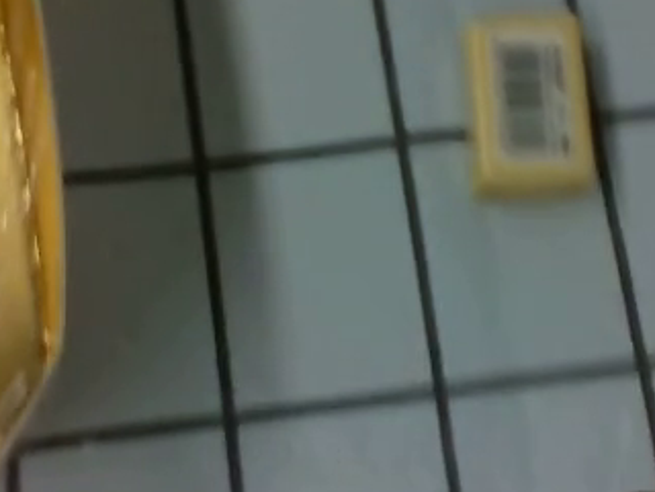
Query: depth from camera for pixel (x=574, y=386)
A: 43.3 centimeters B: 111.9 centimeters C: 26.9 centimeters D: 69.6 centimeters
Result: C
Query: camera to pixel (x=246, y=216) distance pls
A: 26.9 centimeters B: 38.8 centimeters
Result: A
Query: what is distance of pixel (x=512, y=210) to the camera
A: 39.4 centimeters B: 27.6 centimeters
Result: B
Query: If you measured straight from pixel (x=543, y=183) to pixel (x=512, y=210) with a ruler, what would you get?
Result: 0.9 centimeters
